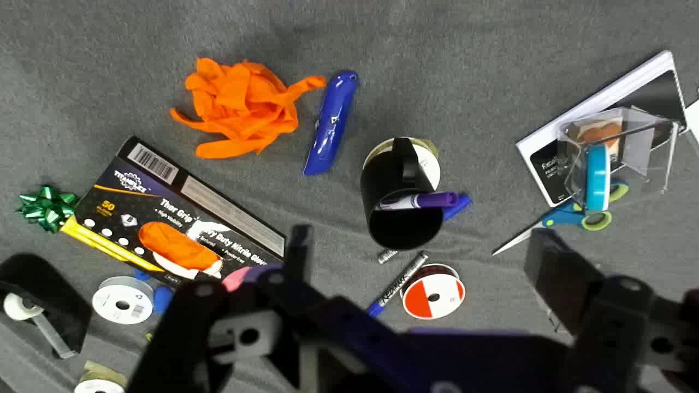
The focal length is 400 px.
How far would I have to move to get from the spot at (271, 32) to the spot at (436, 341) in a straight line, in cm? A rough figure will do. Tell me briefly.
About 42 centimeters, straight-line.

Quick one: the spot at (436, 341) or the spot at (357, 144), which is farther out from the camera? Tell me briefly.
The spot at (357, 144), it's more distant.

Estimate how far the spot at (327, 156) lies from the spot at (357, 144) in the physical scene. Report lengths in cm. A rough figure will do. Tell me briefly.
~4 centimeters

Checking: how far is the spot at (28, 121) from the spot at (342, 356), in cm? A rough figure will do. Tell me briefly.
Close to 55 centimeters.

Give the depth of the spot at (28, 121) relative to the camera. Report lengths in cm. A rough figure will do. Tell me briefly.
Approximately 47 centimeters.

Distance of the spot at (271, 32) from the lens, in cm? A rough figure will do. Tell me briefly.
Somewhere near 44 centimeters.

Okay, the spot at (18, 202) versus the spot at (342, 356): which one's closer to the camera? Tell me briefly.
The spot at (342, 356) sits closer.

